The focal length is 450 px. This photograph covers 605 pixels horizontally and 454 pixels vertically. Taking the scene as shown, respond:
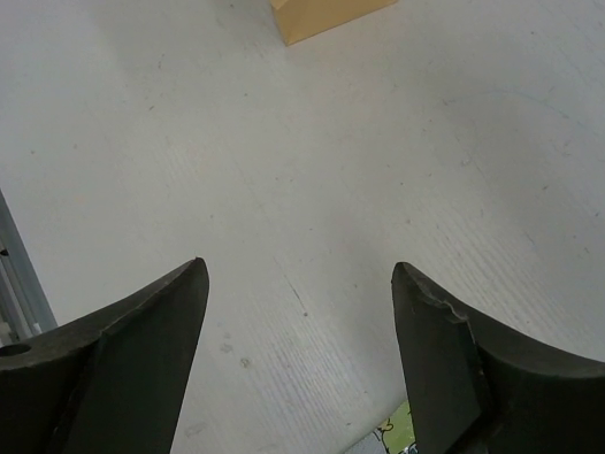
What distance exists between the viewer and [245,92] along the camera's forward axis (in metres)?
0.310

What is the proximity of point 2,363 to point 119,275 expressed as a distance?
0.845 ft

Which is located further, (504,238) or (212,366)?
(212,366)

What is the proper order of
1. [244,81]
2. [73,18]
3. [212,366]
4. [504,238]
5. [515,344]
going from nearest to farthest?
[515,344] < [504,238] < [212,366] < [244,81] < [73,18]

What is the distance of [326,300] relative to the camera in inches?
10.75

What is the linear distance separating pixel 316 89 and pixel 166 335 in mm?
224

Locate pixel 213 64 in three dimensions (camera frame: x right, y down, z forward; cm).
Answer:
(-6.3, -11.5, 32.0)

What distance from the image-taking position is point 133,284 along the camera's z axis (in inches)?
12.04

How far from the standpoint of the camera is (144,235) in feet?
1.018

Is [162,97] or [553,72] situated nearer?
[553,72]

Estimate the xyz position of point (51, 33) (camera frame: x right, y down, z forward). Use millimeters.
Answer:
(-200, -154, 361)

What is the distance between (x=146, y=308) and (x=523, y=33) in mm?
277

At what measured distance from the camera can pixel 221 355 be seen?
0.283 m

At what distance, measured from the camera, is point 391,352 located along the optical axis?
259mm

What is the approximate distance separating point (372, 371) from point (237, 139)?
17.2 cm

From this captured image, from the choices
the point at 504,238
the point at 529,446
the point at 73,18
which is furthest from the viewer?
the point at 73,18

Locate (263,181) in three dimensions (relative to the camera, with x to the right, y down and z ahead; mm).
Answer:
(-25, -30, 296)

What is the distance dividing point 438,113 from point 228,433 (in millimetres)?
235

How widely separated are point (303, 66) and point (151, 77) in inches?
4.51

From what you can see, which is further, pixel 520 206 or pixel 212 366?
pixel 212 366

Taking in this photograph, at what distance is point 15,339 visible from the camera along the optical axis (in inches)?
12.71

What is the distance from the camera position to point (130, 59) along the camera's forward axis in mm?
338

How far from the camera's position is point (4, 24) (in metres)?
0.375
